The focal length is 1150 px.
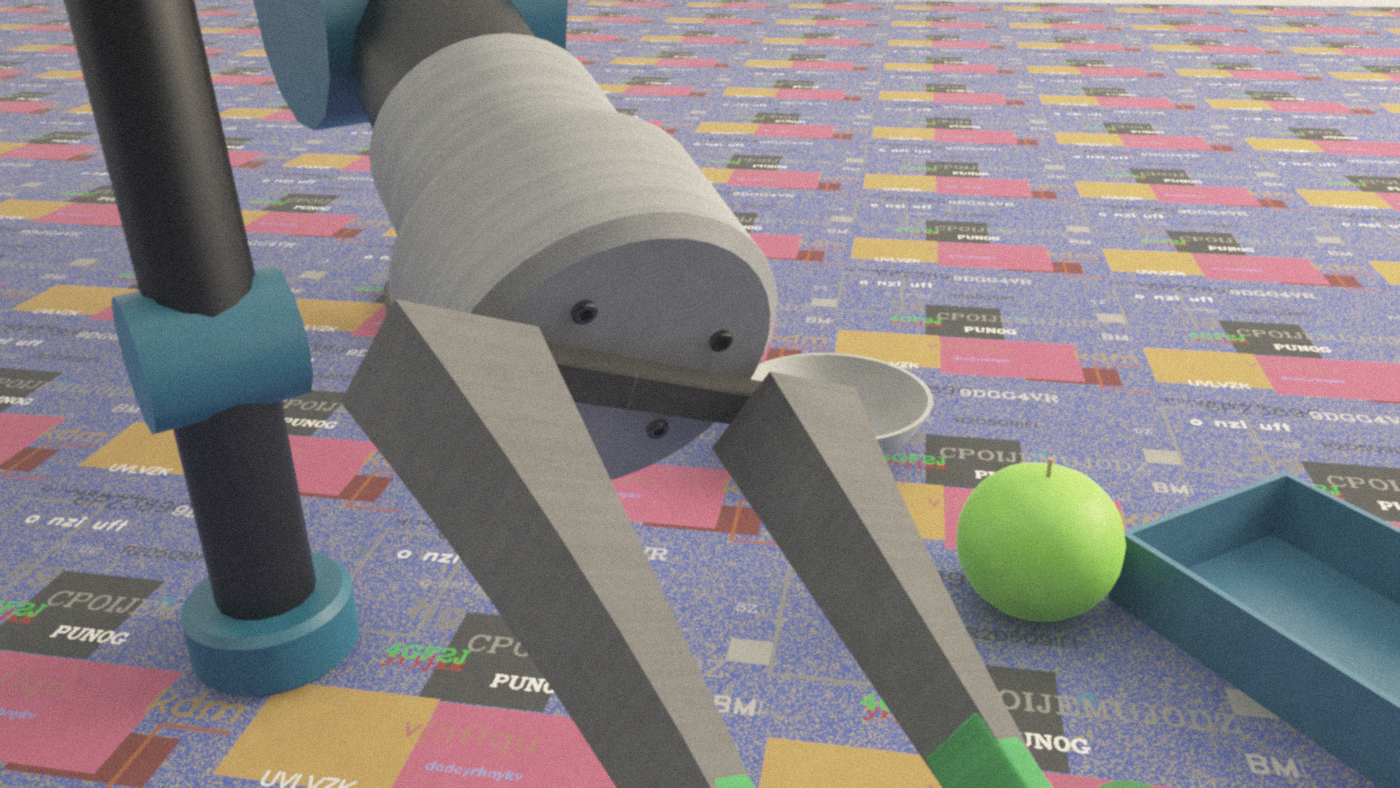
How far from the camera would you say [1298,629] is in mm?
583

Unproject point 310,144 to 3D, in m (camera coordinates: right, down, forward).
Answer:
(-0.513, -0.329, 1.518)

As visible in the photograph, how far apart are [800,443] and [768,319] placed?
0.026 metres

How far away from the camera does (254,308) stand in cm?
49.3

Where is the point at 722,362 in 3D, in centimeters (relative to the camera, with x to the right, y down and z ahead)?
(0.5, -0.6, 23.7)

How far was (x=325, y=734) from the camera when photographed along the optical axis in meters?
0.528

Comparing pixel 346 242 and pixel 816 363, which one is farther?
pixel 346 242

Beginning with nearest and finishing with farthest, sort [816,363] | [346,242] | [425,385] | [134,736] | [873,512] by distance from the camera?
[425,385] < [873,512] < [134,736] < [816,363] < [346,242]

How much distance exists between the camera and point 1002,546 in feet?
1.847

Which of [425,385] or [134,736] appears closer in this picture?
[425,385]

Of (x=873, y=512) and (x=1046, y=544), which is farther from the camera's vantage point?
(x=1046, y=544)

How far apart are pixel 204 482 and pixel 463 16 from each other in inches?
12.70

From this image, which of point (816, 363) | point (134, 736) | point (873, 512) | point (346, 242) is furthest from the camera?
point (346, 242)

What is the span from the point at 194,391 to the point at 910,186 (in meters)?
0.974

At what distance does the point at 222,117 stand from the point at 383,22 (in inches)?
61.14

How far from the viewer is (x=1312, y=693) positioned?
51.1cm

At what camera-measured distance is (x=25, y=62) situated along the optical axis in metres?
2.085

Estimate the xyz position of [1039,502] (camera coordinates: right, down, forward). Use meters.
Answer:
(0.166, 0.053, 0.563)

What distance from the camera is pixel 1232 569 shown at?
0.631 m

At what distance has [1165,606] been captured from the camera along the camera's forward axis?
57.8 cm

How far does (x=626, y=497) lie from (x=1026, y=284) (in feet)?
1.615

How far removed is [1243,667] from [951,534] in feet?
0.573

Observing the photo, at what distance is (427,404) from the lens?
0.178 meters
